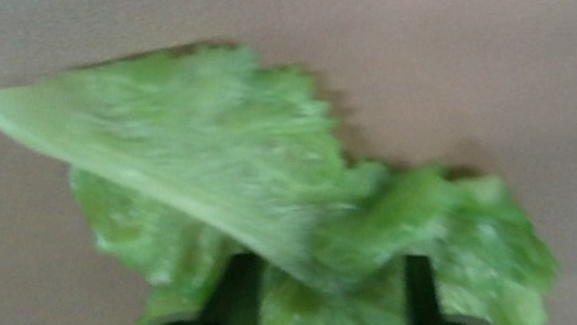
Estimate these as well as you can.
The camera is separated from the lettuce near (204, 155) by 5.4 inches.
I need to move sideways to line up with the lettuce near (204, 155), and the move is 1.1 inches to the left.
